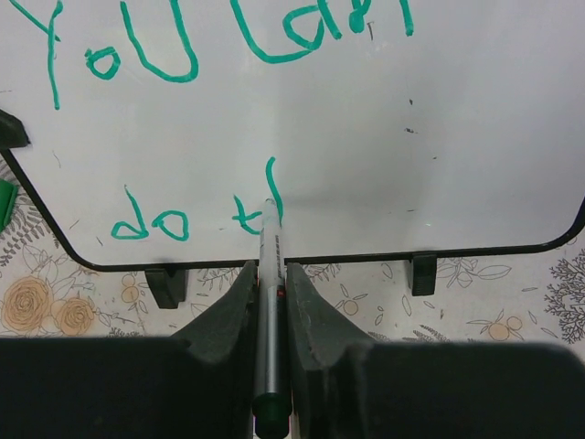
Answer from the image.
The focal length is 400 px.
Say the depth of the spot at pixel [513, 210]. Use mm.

215 mm

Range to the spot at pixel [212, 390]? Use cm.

4.7 cm

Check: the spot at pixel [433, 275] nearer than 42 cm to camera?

yes

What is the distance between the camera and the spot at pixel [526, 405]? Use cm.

3.1 cm

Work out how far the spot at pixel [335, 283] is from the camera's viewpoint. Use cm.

25.9 cm

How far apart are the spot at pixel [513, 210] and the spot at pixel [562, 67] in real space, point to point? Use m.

0.075 m

